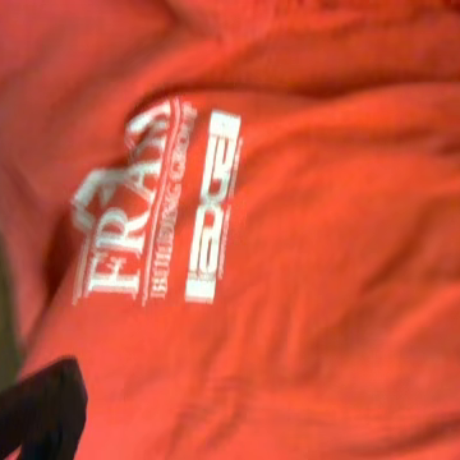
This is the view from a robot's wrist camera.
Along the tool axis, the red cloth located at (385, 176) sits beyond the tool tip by 15 centimeters.
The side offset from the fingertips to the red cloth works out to 6 centimeters right.
